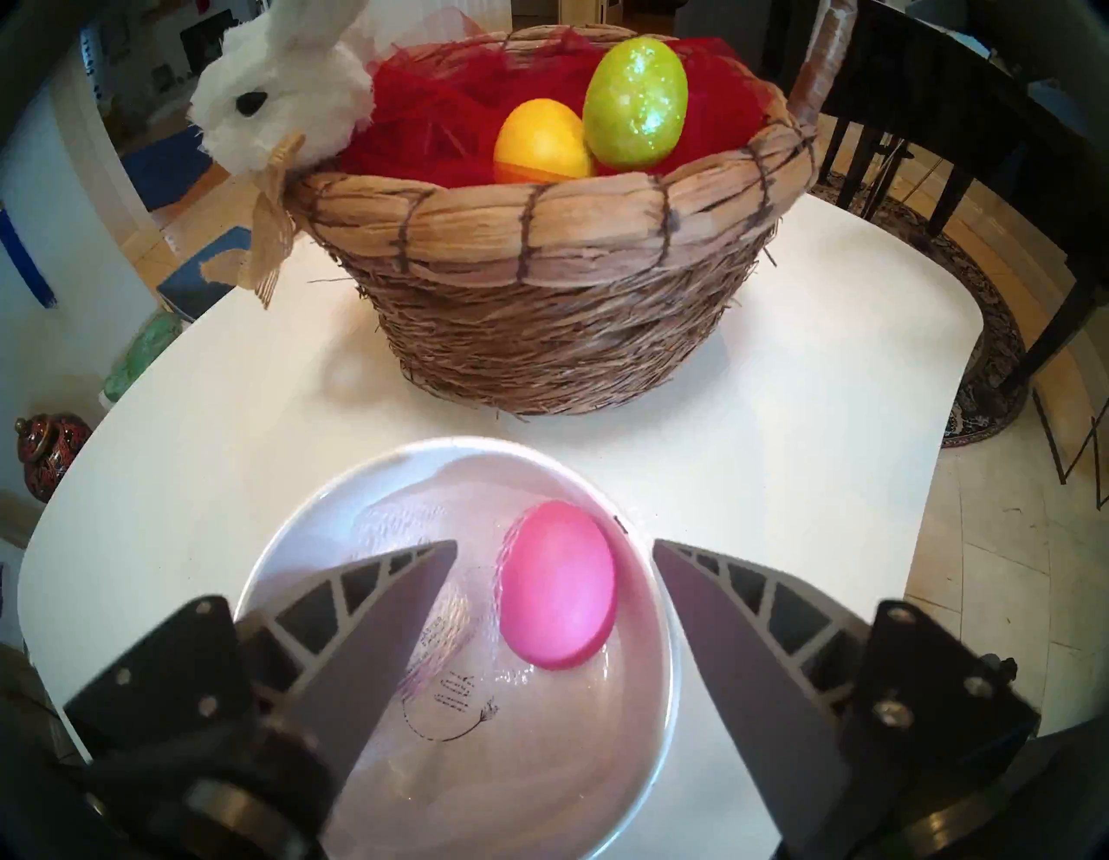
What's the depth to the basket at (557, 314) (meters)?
0.142
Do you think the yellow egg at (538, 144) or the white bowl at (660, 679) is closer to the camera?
white bowl
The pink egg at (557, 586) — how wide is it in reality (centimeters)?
3.7
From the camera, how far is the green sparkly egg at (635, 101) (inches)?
4.7
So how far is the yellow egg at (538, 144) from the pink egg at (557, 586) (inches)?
5.7
